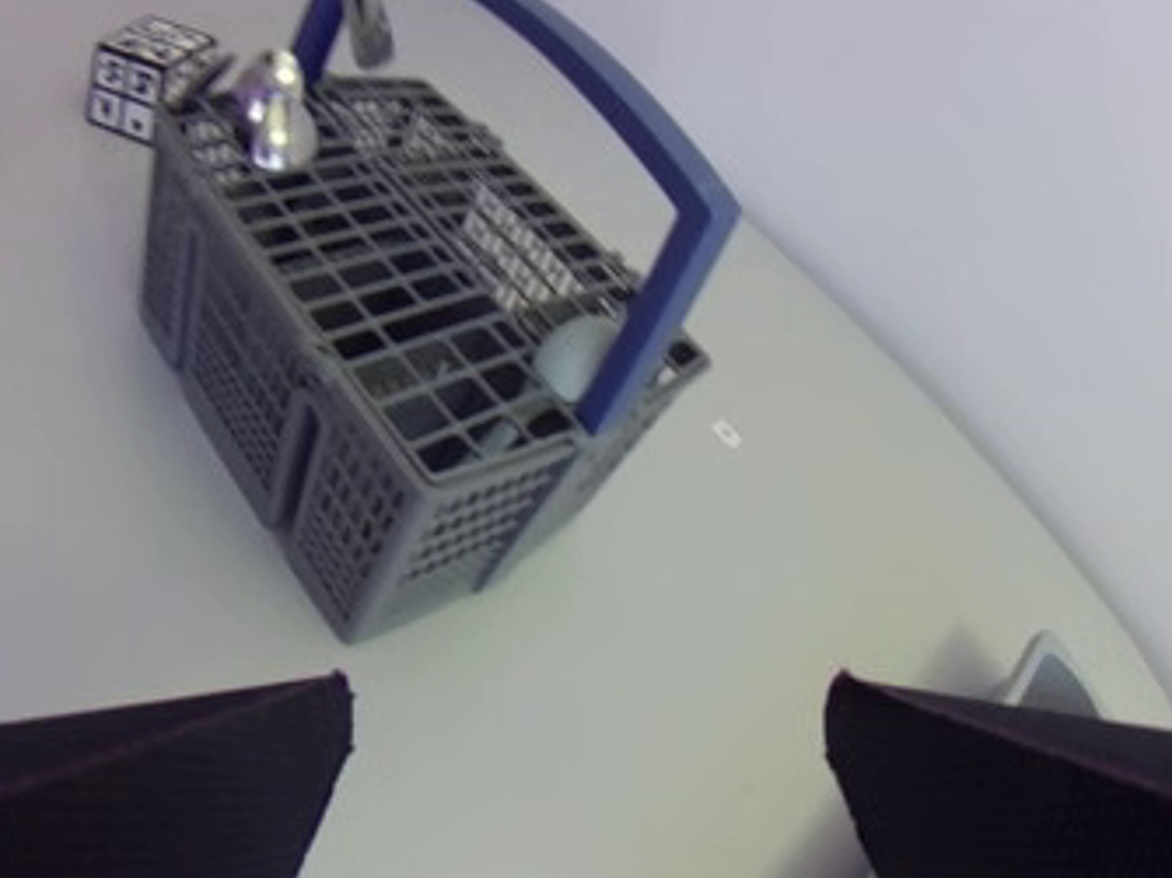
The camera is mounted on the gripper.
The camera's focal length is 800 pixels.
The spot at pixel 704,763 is 0.0 centimetres above the tabletop.
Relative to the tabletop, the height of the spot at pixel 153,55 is 5.9 centimetres.
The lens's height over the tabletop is 29.3 centimetres.
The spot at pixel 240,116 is 13.0 centimetres above the tabletop.
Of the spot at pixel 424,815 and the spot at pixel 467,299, the spot at pixel 467,299 is higher.
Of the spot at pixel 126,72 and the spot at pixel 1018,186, the spot at pixel 126,72 is lower.
